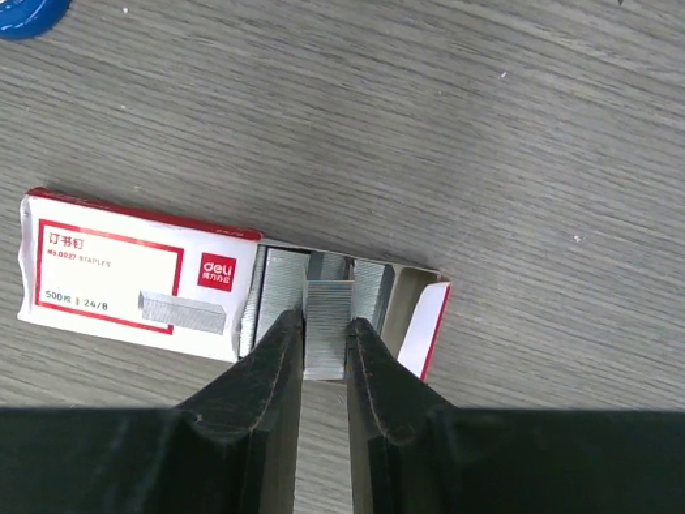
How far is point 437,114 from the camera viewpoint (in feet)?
0.48

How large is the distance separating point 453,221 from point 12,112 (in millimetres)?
133

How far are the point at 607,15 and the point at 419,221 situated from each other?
75 millimetres

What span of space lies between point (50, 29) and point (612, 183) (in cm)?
16.7

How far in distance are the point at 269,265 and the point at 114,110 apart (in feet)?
0.21

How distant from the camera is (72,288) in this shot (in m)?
0.15

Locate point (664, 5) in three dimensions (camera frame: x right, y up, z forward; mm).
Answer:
(87, 68, 140)

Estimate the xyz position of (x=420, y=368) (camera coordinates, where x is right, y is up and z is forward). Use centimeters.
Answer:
(2.4, -3.4, 15.4)

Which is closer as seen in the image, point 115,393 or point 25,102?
point 25,102

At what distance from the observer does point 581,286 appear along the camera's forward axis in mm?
158

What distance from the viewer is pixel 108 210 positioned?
143mm

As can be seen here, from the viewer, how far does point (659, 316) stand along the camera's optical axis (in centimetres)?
16.0

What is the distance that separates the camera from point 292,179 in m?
0.15

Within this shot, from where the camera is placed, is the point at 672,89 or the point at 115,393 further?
the point at 115,393

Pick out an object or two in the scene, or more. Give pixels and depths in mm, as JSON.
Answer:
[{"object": "red-and-white carton", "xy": [137, 275], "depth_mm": 145}]

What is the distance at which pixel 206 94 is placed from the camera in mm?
145

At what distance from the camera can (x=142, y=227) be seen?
0.14m
